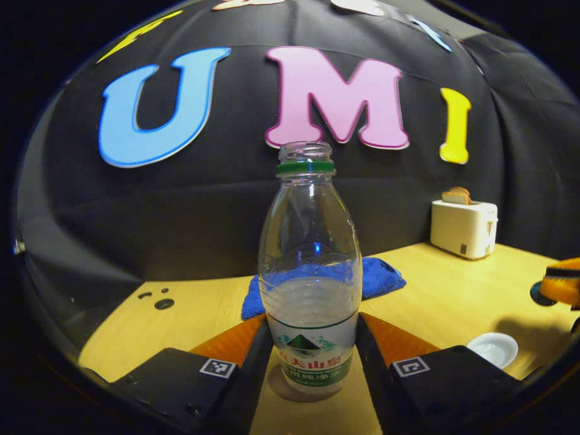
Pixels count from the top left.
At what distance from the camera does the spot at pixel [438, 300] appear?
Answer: 25.2 centimeters
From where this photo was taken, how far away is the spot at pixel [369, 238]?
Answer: 48.7 centimeters
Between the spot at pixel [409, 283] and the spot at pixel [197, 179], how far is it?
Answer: 48.7 centimeters
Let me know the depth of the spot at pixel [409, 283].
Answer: 33.5 centimeters
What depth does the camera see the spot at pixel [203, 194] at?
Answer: 39.2 centimeters
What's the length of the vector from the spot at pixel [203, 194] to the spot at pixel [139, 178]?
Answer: 17.0 centimeters
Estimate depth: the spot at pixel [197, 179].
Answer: 37.5 centimeters
